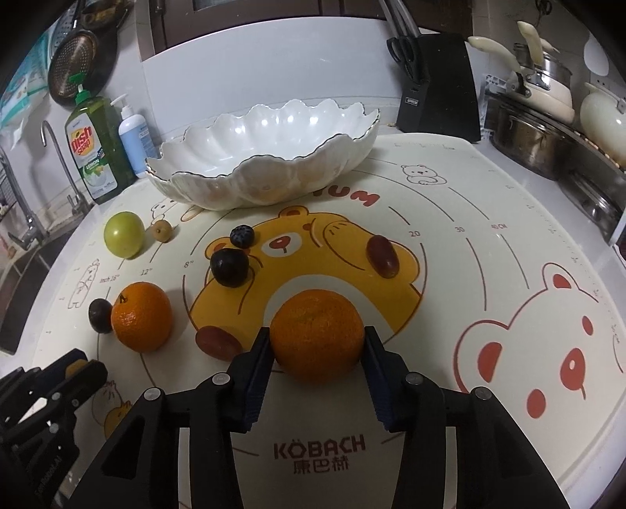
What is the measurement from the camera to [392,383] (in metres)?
0.072

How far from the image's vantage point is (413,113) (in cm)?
34.6

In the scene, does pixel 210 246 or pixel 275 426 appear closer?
pixel 275 426

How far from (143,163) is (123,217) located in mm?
275

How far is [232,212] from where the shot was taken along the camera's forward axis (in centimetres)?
23.3

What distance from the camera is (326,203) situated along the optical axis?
230 millimetres

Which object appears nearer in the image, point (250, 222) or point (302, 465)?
point (302, 465)

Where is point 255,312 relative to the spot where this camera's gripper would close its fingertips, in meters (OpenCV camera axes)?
(-0.040, -0.009, 0.022)

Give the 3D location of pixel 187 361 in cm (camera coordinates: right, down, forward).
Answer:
(-8.1, 5.8, 12.8)

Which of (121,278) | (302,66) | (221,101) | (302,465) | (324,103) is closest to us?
(302,465)

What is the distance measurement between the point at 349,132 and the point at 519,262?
10.09 inches

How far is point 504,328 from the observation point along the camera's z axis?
12.3 cm

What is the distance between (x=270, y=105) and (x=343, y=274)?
0.408 m

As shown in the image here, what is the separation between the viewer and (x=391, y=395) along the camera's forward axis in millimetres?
66

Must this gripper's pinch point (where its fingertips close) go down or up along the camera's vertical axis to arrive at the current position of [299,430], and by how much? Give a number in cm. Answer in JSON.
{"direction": "down", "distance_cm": 4.4}

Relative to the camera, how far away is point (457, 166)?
28.5 cm

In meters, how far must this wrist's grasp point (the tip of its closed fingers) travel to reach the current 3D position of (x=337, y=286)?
0.042

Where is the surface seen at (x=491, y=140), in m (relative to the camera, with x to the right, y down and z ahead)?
(0.418, -0.307, 0.401)

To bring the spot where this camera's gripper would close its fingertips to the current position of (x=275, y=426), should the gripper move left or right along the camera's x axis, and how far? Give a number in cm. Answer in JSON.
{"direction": "left", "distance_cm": 2.2}

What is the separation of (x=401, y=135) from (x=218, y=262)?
0.370m

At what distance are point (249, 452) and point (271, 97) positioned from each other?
0.515m

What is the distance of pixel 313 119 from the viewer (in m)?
0.320

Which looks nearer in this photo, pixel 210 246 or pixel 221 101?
pixel 210 246

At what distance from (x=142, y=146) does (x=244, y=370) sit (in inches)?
18.88

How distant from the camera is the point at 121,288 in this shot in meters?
0.174

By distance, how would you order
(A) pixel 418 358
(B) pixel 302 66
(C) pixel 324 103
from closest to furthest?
(A) pixel 418 358, (C) pixel 324 103, (B) pixel 302 66

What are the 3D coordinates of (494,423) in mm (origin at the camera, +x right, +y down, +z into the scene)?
(52, 46, 45)
